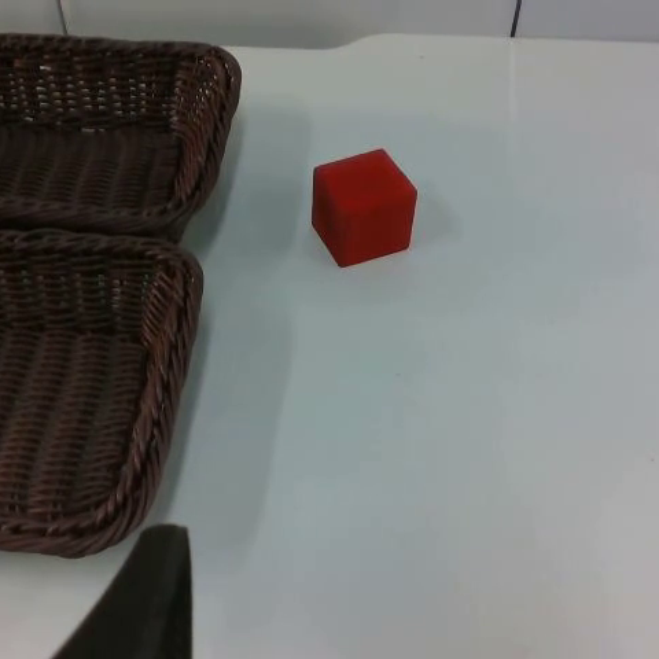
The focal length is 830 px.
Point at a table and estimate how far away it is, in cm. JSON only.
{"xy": [446, 438], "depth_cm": 45.1}
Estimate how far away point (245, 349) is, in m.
0.501
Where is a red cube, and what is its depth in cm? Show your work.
Position in the image: (364, 205)
Endpoints: (311, 222), (416, 193)
Span in the image = √((416 - 311)² + (222 - 193)²) = 109 px
Real span ≈ 7.3 cm
Depth = focal length × real span / span in the image = 830 × 7.3 / 109 = 55.6 cm
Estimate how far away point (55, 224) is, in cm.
49.1
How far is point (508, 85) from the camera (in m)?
0.659
